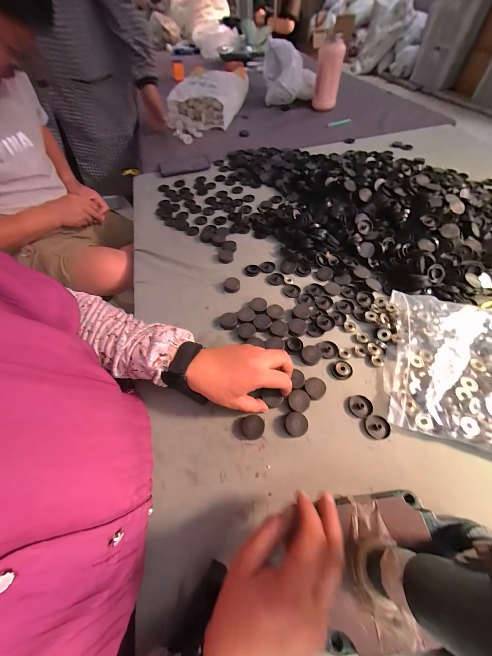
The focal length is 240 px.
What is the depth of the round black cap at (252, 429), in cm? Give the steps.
Edges: (252, 414), (252, 440)
Real size ≈ 3.8 cm
Size in the image = 440 - 414 = 26 px
Depth = focal length * real size / size in the image = 240 * 3.8 / 26 = 35.1 cm
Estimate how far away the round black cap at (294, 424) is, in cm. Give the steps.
Edges: (295, 411), (295, 438)
Real size ≈ 3.8 cm
Size in the image = 438 - 411 = 27 px
Depth = focal length * real size / size in the image = 240 * 3.8 / 27 = 33.8 cm
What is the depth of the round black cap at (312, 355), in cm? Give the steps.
Edges: (300, 355), (321, 355)
Real size ≈ 3.6 cm
Size in the image = 321 - 300 = 21 px
Depth = focal length * real size / size in the image = 240 * 3.6 / 21 = 41.1 cm
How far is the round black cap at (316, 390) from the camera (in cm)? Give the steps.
Edges: (315, 377), (315, 400)
Real size ≈ 3.6 cm
Size in the image = 400 - 377 = 23 px
Depth = focal length * real size / size in the image = 240 * 3.6 / 23 = 37.6 cm
